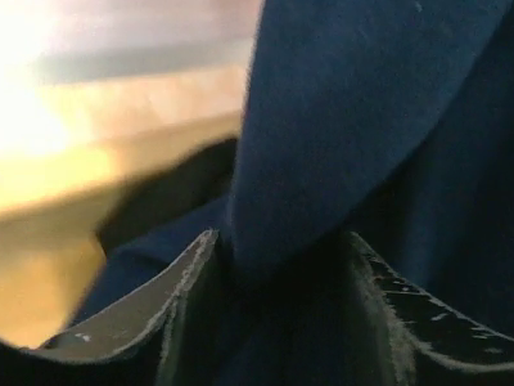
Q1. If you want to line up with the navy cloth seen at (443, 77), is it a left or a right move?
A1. right

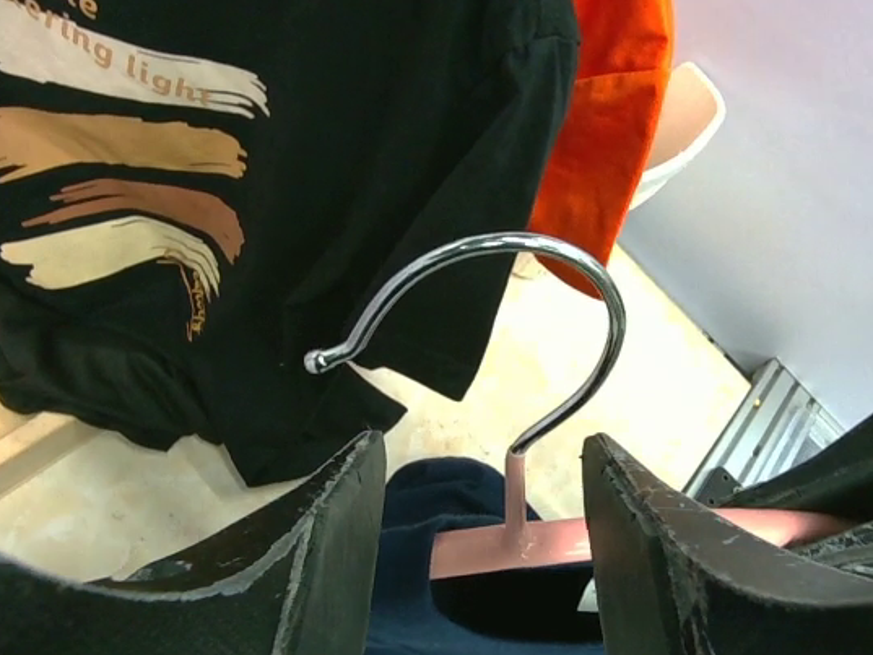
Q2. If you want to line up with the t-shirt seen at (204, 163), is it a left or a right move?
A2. left

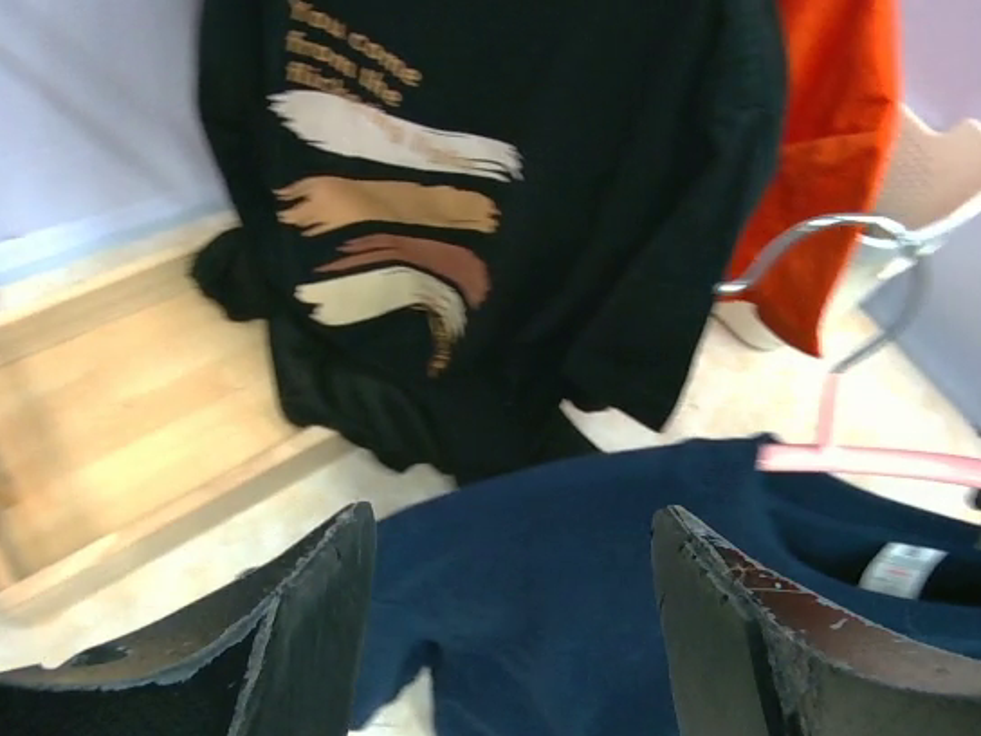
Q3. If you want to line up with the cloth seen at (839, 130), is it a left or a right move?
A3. right

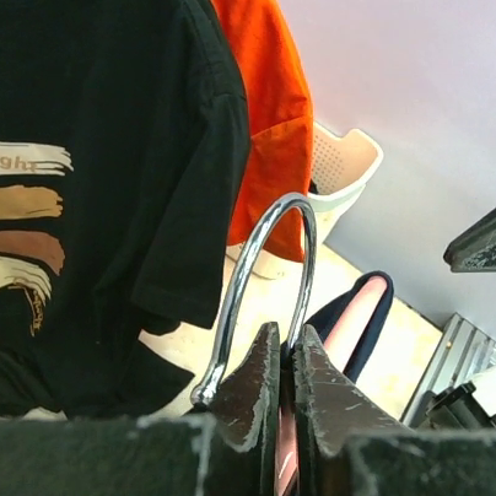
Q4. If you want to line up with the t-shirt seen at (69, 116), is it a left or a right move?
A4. left

